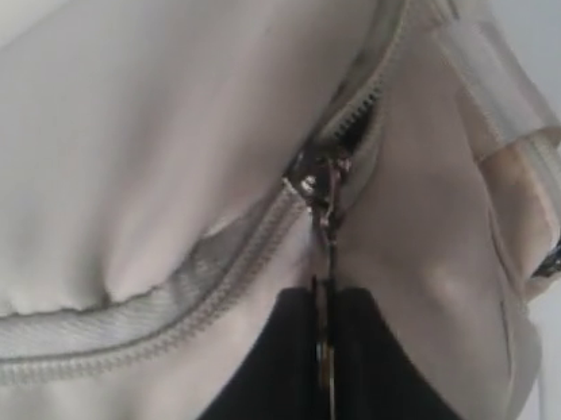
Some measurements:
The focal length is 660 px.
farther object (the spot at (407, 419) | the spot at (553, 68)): spot at (553, 68)
